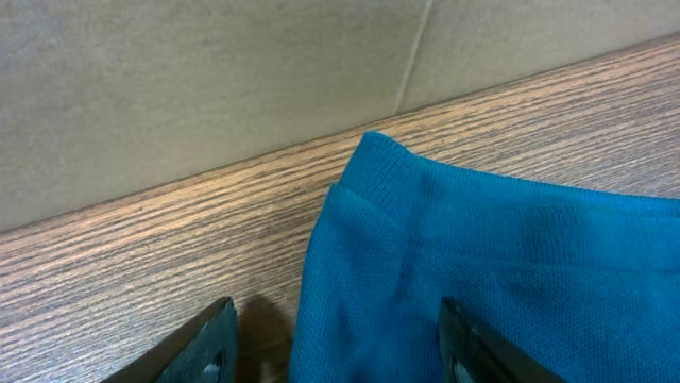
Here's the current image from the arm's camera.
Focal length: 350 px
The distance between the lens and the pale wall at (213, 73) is 9.2 centimeters.
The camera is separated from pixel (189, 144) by 11.1 centimeters.
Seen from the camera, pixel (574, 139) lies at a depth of 13.7 centimeters.
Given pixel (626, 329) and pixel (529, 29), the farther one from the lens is pixel (529, 29).
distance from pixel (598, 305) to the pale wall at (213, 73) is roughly 13.1 centimeters
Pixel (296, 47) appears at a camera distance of 9.5 centimeters.
